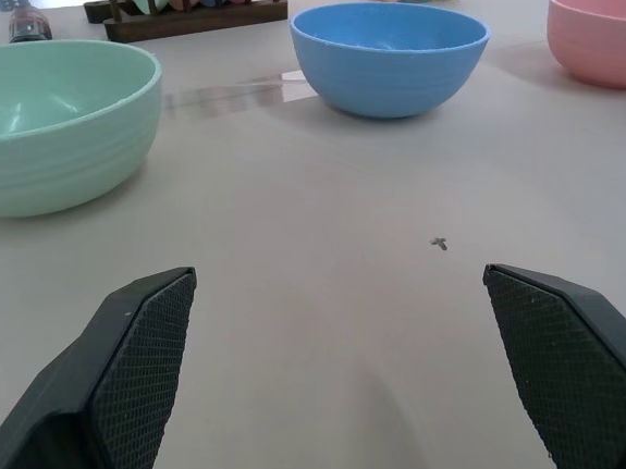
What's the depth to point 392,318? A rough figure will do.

16 centimeters

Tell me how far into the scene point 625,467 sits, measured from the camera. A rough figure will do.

6 centimeters

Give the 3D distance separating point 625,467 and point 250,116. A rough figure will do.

29 centimeters

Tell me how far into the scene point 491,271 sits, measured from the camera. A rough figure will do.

10 centimeters

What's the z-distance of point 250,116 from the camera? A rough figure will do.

31 centimeters

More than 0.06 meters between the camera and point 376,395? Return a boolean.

True

